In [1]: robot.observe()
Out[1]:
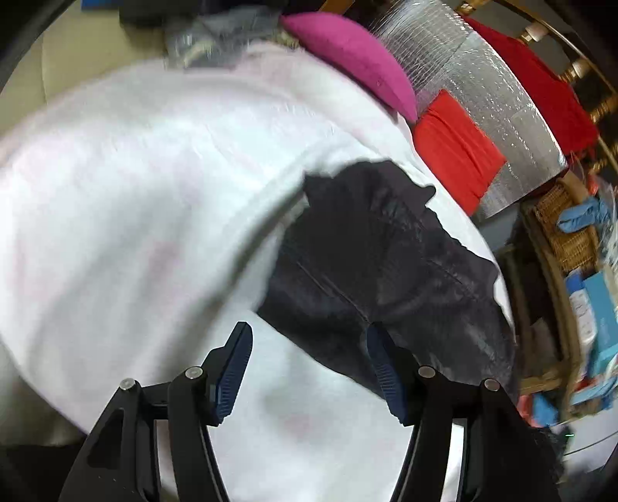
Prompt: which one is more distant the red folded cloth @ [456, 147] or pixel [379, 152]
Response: The red folded cloth @ [456, 147]

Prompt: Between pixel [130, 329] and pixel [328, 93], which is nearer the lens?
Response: Pixel [130, 329]

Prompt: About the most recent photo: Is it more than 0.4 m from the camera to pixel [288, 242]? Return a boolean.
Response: False

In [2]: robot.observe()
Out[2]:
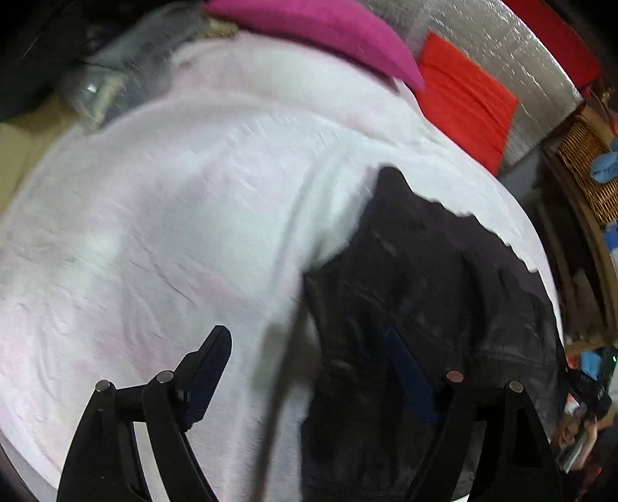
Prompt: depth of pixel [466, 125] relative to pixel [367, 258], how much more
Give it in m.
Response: 0.336 m

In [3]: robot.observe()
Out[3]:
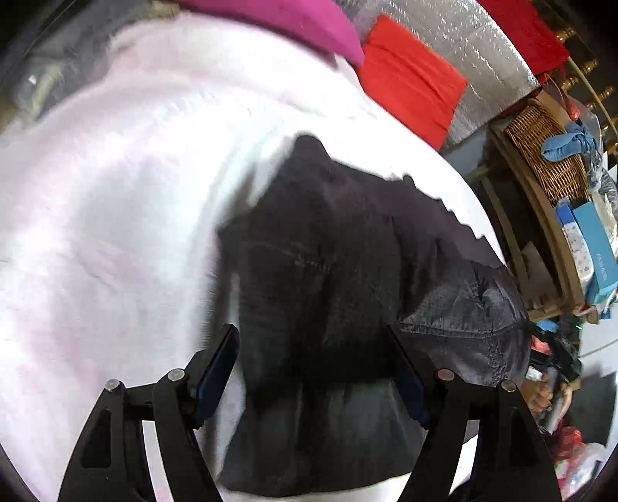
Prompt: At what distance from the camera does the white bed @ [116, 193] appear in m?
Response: 0.155 m

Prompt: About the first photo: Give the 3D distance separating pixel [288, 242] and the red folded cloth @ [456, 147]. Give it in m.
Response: 0.870 m

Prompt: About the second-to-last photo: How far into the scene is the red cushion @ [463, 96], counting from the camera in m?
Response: 0.485 m

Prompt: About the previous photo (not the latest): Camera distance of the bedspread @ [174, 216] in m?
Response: 0.191 m

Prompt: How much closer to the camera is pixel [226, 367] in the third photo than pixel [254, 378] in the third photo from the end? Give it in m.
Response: 0.052 m

